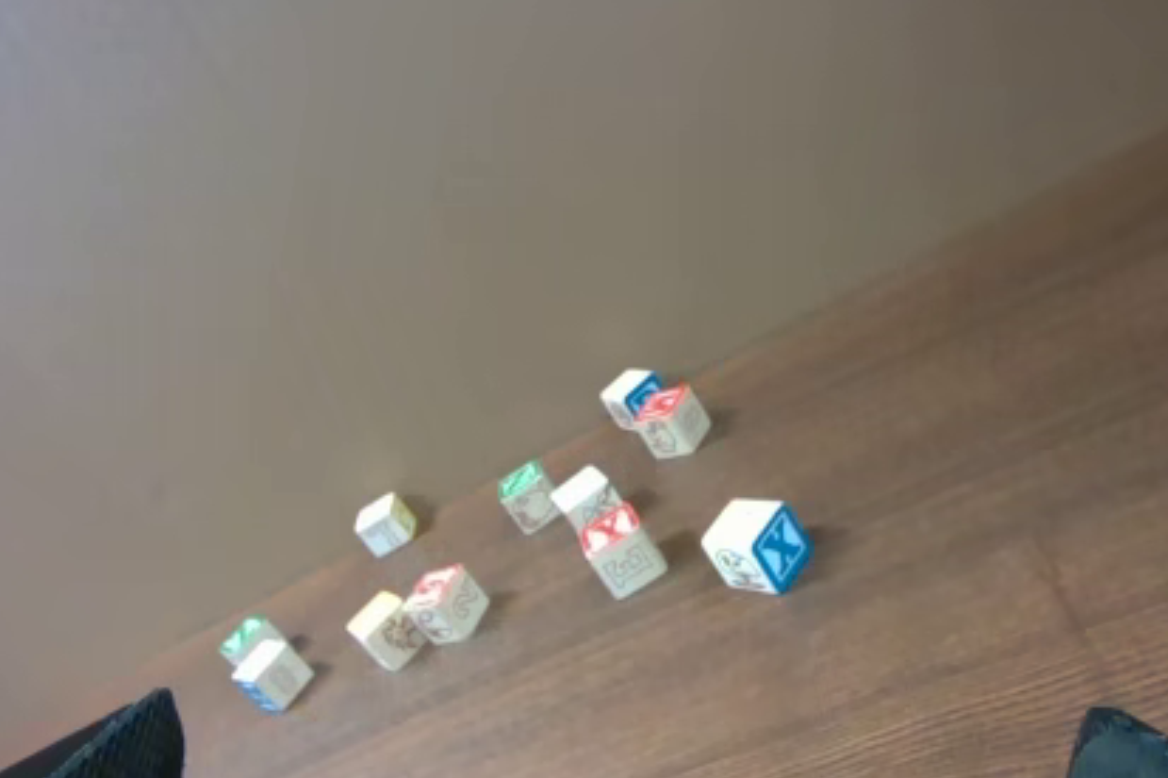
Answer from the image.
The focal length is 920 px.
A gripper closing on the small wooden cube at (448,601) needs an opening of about 4.2 cm.
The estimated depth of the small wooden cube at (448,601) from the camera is 51.7 cm.
